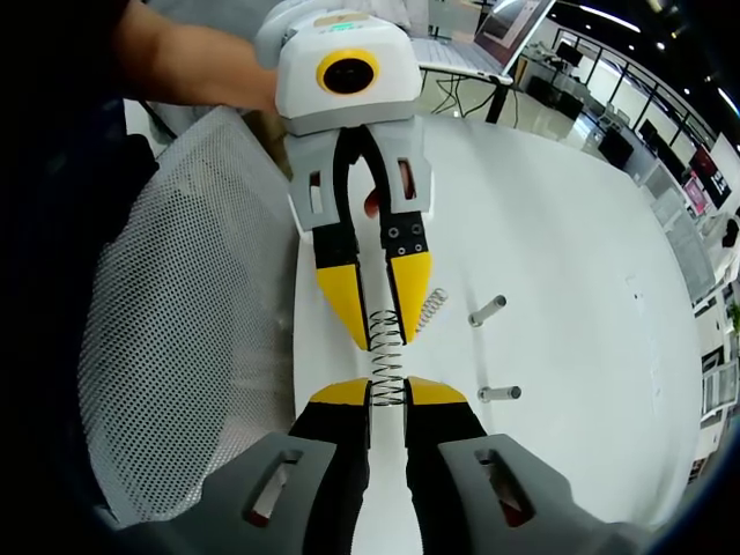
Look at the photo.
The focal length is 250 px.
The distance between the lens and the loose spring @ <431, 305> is 253 mm.
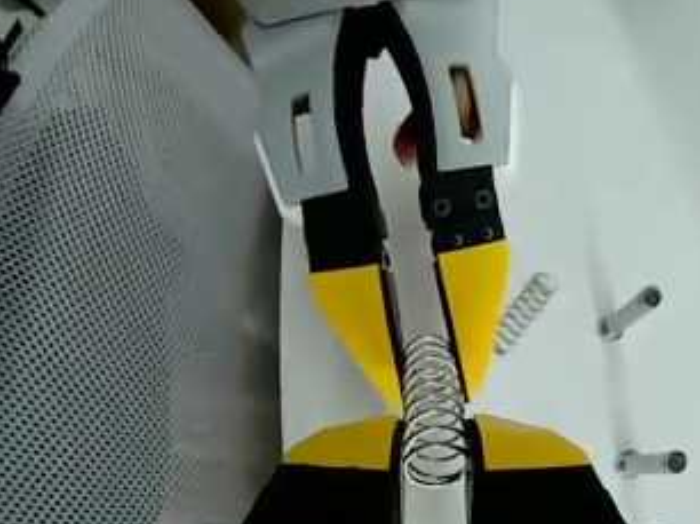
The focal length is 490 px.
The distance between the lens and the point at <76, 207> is 196 mm.
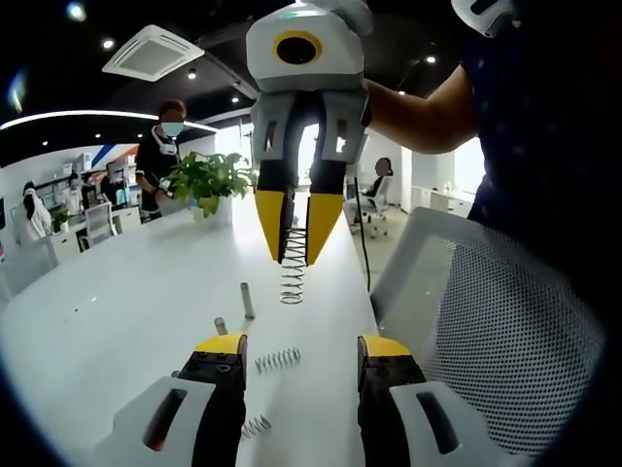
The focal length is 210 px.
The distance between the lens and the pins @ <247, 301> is 274 mm.
